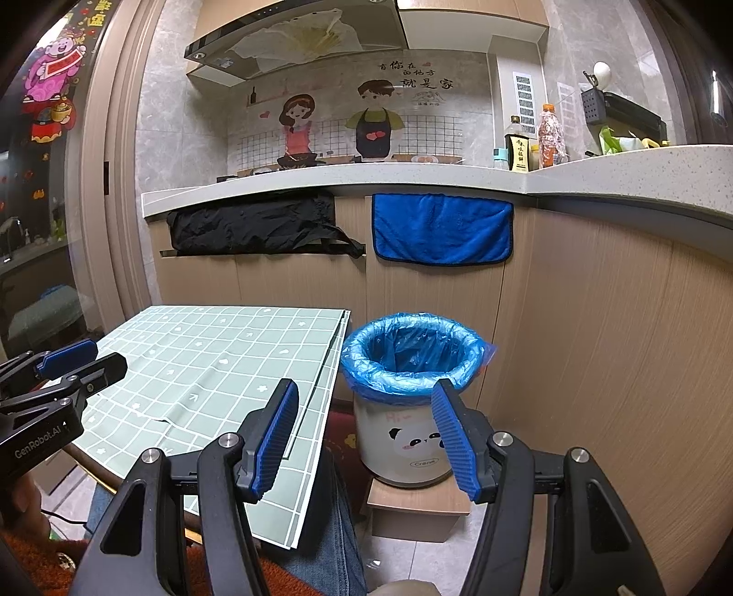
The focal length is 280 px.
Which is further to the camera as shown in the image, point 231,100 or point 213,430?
point 231,100

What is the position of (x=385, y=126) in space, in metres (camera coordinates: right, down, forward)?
(0.095, -0.822, 1.066)

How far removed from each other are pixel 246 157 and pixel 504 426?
1650 mm

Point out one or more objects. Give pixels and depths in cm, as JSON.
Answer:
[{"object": "bin", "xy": [412, 362], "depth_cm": 59.1}]

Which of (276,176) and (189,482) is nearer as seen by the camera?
(189,482)

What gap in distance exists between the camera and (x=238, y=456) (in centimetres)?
6.9

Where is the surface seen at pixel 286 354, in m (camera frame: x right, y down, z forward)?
(-0.129, 0.073, 0.453)

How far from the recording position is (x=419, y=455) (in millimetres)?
442

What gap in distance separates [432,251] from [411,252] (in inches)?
2.08

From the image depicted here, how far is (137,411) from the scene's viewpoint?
0.963 ft

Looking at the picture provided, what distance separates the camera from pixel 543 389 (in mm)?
452

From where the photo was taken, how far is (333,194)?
69.0 centimetres

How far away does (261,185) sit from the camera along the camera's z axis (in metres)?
0.70

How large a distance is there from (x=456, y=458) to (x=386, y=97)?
4.501 ft

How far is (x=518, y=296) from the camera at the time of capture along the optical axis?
65.3 centimetres

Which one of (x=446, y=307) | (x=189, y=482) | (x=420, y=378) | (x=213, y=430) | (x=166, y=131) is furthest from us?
(x=166, y=131)

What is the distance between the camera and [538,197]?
0.52 m

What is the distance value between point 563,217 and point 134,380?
0.81 m
